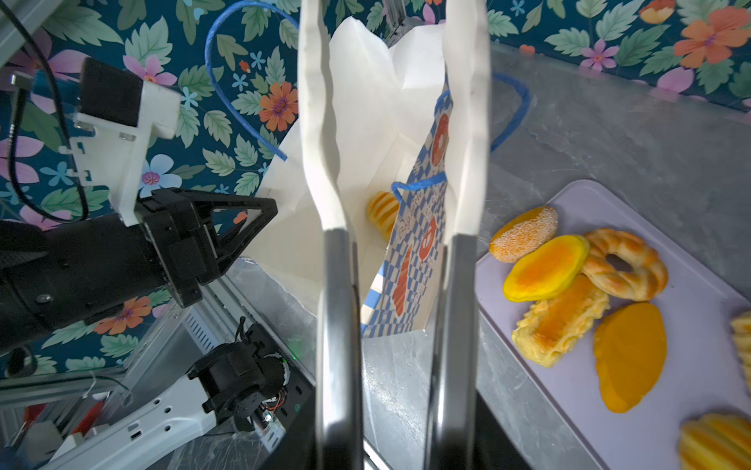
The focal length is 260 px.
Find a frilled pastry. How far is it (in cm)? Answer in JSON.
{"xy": [559, 319], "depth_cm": 35.5}
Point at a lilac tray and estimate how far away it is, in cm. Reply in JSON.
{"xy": [629, 441], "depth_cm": 33.2}
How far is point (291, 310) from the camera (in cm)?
51.2
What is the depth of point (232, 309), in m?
0.546
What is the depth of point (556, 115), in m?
0.485
